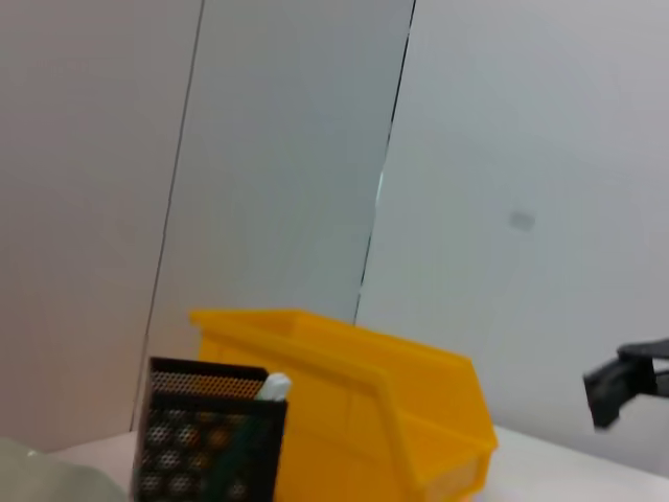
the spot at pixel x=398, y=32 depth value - 33.7 inches
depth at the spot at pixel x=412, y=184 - 34.7 inches
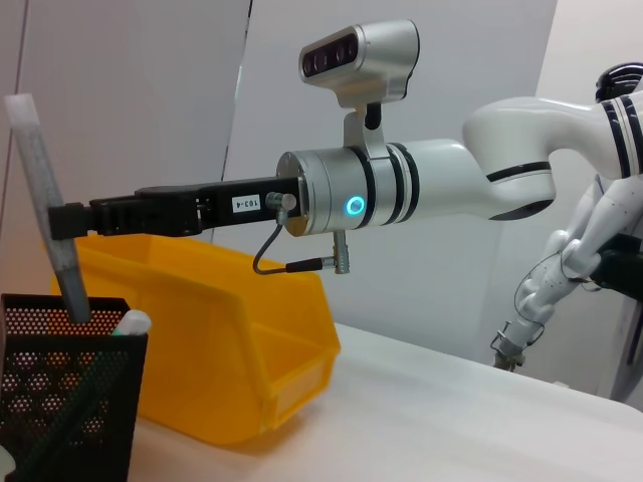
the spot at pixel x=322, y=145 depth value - 34.0 inches
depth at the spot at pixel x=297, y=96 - 33.9 inches
